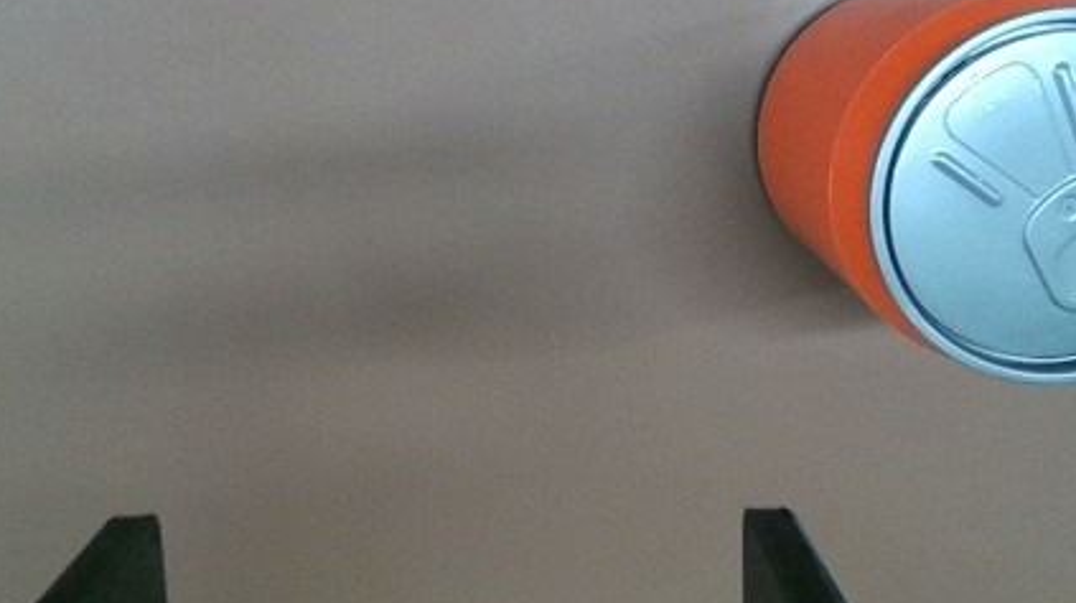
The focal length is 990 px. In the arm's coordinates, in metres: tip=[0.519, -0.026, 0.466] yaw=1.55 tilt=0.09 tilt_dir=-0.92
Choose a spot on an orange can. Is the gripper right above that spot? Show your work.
Orange can: at (1011, 204)
Going straight down, the gripper lands at: (545, 135)
Error right in the image ≈ 0.205 m
Error up in the image ≈ -0.003 m
Image right, in the arm's axes = (cos(yaw), sin(yaw)) = (cos(1.55), sin(1.55)) = (0.021, 1.000)
Image up, in the arm's axes = (-sin(yaw), cos(yaw)) = (-1.000, 0.021)
Move = error right × image right + error up × image up = 0.205 × (0.021, 1.000) + (-0.003) × (-1.000, 0.021) = (0.007, 0.205) m
Goal = tip + move = (0.519, -0.026) + (0.007, 0.205) = (0.526, 0.179) m
Distance to move = √(0.007² + 0.205²) = 0.205 m
Lined up (within 0.02 m)? 0.205 ≥ 0.02, so no
